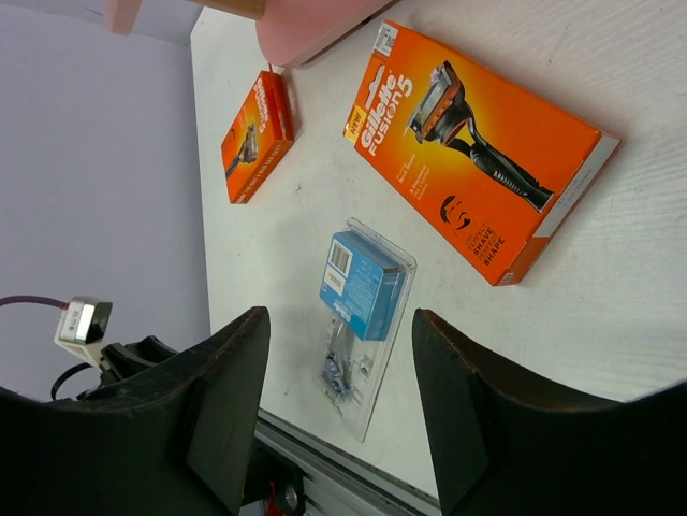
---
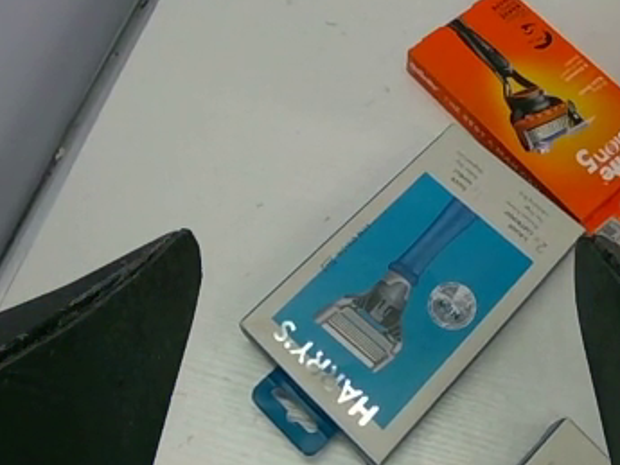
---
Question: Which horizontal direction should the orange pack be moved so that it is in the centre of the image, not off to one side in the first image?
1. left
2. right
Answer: 1

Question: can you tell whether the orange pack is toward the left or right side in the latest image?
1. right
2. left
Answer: 1

